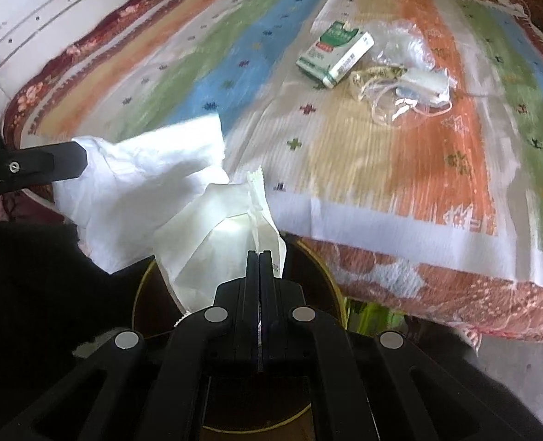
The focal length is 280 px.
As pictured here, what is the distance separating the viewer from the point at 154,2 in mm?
803

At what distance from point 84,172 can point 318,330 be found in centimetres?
13.0

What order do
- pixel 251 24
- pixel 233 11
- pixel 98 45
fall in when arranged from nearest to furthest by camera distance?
pixel 251 24
pixel 233 11
pixel 98 45

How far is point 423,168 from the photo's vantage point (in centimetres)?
26.6

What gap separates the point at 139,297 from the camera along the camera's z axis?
12.21 inches

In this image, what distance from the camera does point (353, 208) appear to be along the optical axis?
10.55 inches

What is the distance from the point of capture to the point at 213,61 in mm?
446

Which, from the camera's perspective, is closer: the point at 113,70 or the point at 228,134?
the point at 228,134

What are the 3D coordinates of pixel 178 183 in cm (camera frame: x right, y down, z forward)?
(-5.2, -2.0, 15.2)

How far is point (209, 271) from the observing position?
0.14m

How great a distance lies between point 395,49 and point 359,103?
4.49 inches

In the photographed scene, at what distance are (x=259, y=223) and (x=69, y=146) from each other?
10.6 centimetres

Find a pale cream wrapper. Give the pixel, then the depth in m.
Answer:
(213,240), 0.144 m

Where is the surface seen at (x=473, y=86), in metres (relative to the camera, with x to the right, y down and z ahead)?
(0.322, -0.197, 0.323)

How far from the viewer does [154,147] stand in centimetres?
14.0

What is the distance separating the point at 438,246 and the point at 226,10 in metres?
0.72

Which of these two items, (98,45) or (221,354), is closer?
(221,354)

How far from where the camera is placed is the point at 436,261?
0.24 metres

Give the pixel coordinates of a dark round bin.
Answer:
(319, 268)
